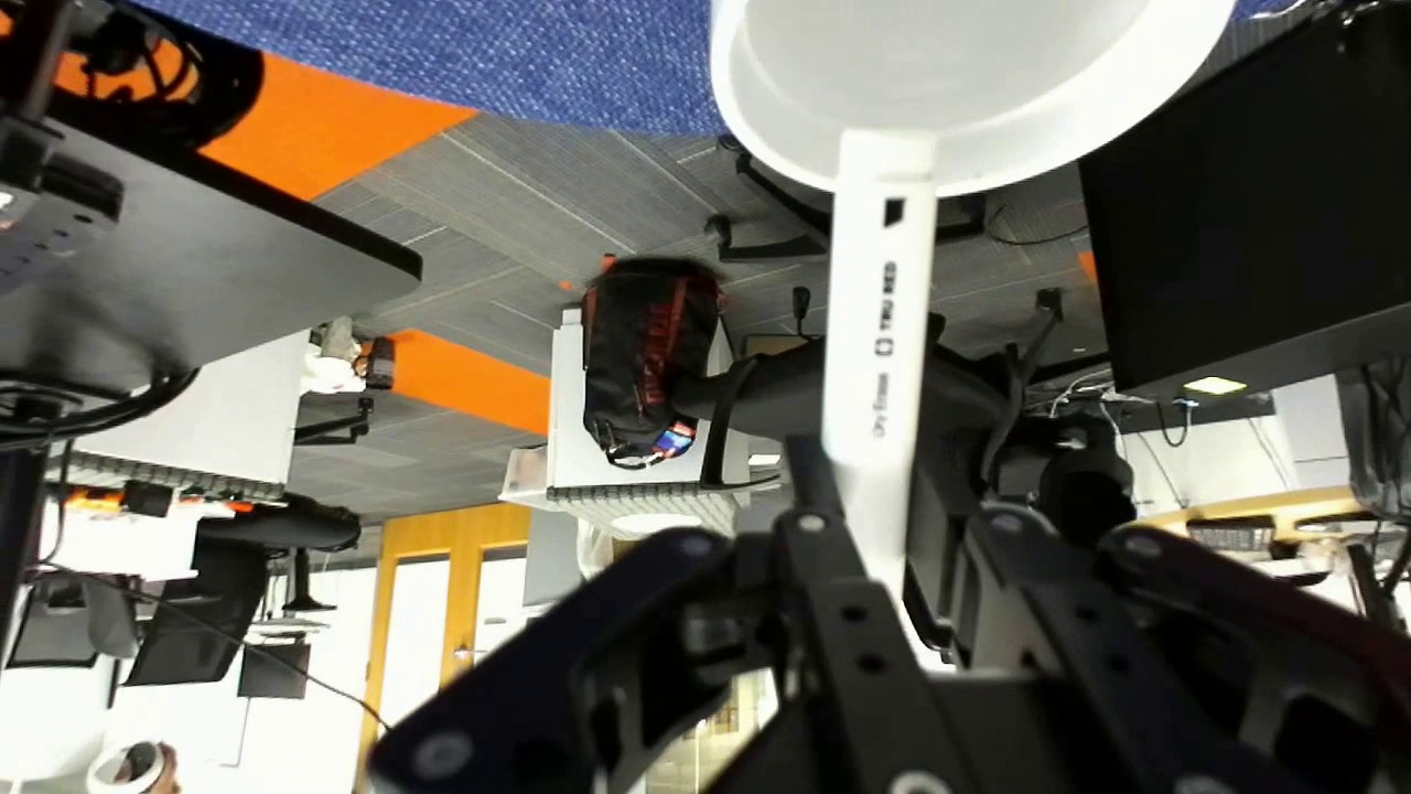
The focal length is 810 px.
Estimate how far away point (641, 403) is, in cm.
211.0
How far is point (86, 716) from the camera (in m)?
4.620
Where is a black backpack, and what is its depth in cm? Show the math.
Pixel: (654, 296)
Endpoints: (584, 363), (706, 363)
Size in the image = 706 - 584 = 122 px
True size ≈ 33.2 cm
Depth = focal length · true size / size in the image = 810 · 33.2 / 122 = 220.4 cm
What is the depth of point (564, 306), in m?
2.520
